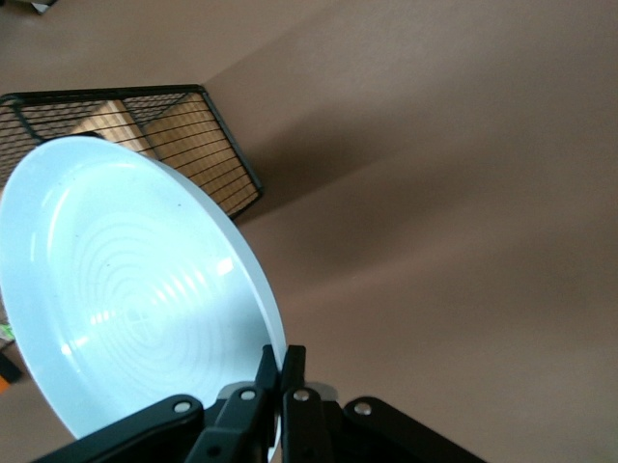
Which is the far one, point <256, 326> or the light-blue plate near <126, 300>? light-blue plate near <126, 300>
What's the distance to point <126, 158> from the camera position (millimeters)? 164
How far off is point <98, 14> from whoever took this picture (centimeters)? 46.5
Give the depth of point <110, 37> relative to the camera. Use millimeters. 471
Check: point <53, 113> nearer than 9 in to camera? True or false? False
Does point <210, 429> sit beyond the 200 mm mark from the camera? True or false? False
